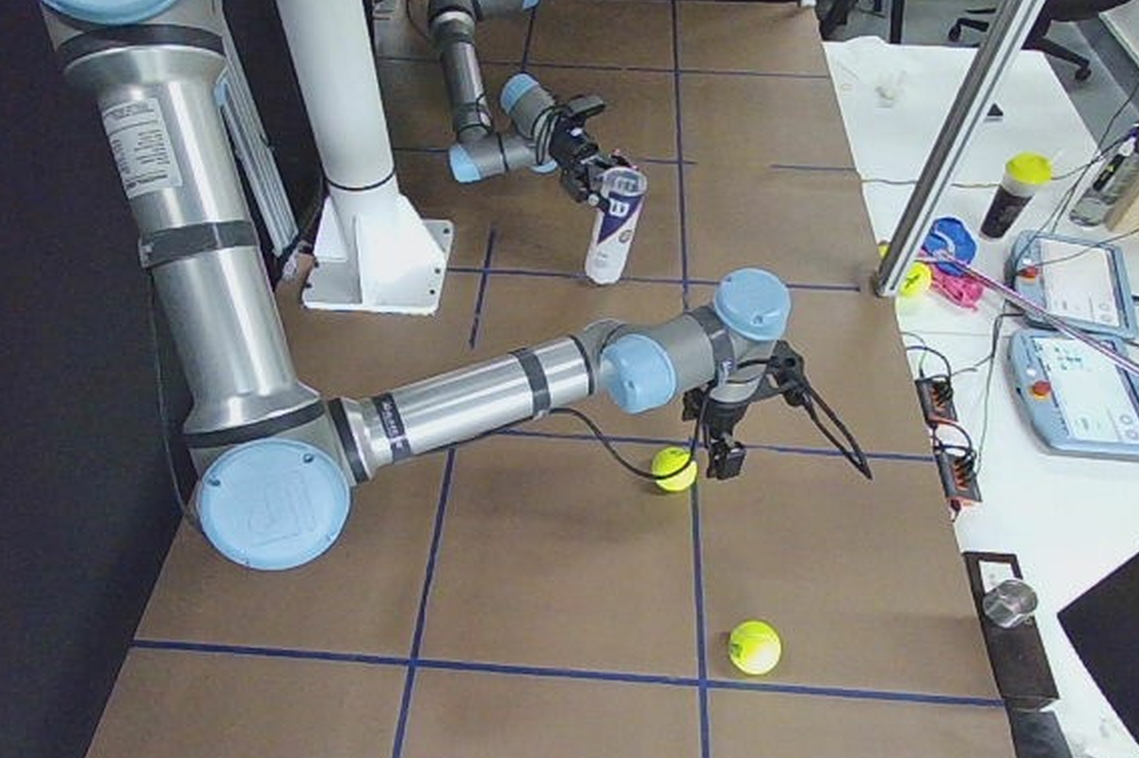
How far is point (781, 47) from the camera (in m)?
2.000
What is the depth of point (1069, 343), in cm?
145.7
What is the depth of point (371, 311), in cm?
141.0
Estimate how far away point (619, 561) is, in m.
1.113
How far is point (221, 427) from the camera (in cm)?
59.1
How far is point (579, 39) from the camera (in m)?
2.026
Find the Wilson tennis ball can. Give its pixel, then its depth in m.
(623, 187), 1.291 m
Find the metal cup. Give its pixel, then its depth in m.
(1005, 605), 1.076 m
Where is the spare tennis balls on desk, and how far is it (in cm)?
(915, 283), 155.2 cm
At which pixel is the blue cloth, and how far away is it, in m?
(949, 243), 1.670 m
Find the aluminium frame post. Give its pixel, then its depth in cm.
(1011, 25), 102.4 cm
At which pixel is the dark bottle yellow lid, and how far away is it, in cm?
(1025, 171), 156.0 cm
